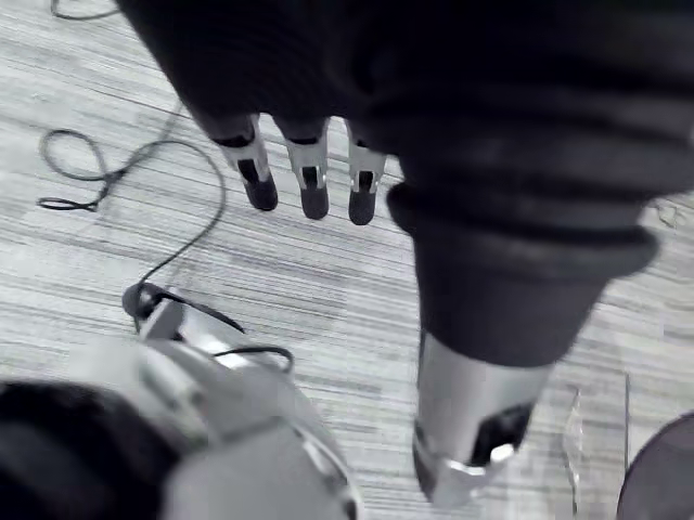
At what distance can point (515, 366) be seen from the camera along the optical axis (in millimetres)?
71

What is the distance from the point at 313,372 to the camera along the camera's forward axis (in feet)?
1.86

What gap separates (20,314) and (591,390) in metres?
1.02

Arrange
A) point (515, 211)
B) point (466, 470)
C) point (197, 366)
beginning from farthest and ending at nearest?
point (197, 366), point (466, 470), point (515, 211)

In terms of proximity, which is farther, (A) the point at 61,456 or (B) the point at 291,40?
(A) the point at 61,456

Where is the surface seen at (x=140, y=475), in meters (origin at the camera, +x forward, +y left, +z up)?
(0.140, 0.092, -0.088)

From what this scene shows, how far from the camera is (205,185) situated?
22.28 inches

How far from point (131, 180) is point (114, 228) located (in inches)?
3.31

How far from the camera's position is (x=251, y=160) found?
14.6 centimetres

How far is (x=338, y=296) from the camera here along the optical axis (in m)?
0.60

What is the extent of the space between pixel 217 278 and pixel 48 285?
24.2cm

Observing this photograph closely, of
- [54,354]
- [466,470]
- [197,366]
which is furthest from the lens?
[54,354]

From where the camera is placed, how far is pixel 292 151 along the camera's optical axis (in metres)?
0.14

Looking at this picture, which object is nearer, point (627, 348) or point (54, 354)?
point (54, 354)

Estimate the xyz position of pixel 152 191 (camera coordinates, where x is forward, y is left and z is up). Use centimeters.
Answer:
(54.7, 33.9, 13.2)

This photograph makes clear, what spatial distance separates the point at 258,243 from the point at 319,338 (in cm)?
20.0

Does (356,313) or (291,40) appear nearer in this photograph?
(291,40)

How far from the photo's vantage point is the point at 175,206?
551mm

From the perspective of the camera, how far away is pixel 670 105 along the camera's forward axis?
4.7cm

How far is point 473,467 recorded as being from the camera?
0.11 meters

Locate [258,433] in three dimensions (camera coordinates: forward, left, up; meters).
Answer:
(0.225, 0.066, -0.113)

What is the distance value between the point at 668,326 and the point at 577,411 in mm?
315

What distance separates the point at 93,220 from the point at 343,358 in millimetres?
465
